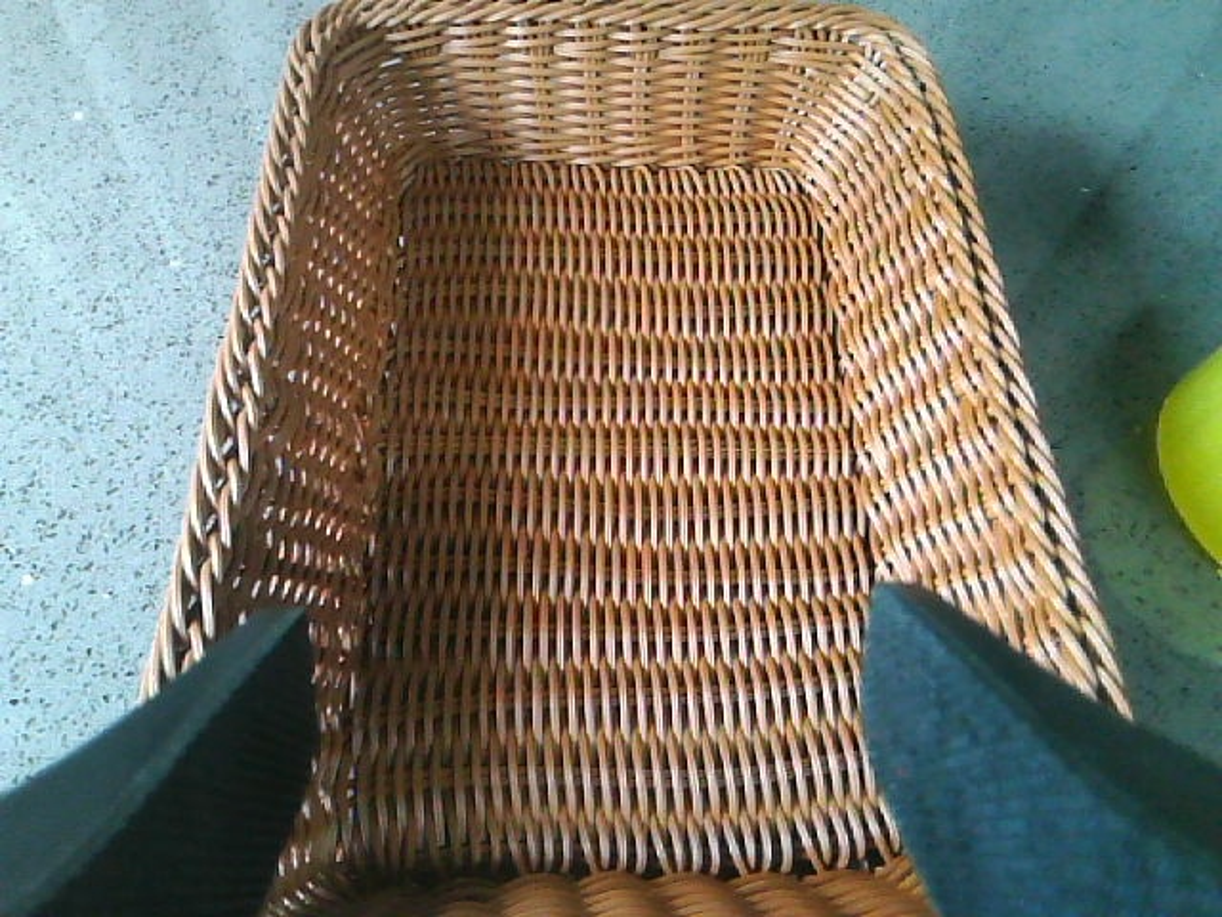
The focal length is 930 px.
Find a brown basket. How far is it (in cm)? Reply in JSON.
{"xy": [617, 363], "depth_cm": 34.8}
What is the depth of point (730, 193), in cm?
39.3
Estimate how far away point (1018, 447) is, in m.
0.279
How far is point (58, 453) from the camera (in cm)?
33.4
